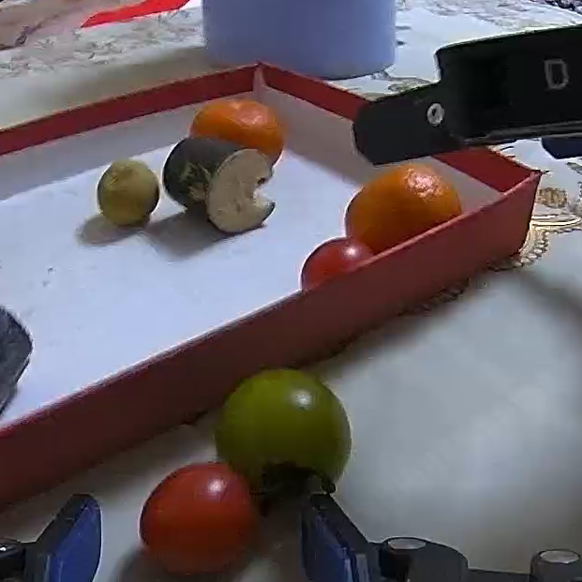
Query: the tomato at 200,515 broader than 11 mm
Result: yes
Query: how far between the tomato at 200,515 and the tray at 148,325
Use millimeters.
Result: 105
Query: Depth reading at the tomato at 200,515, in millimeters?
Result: 152
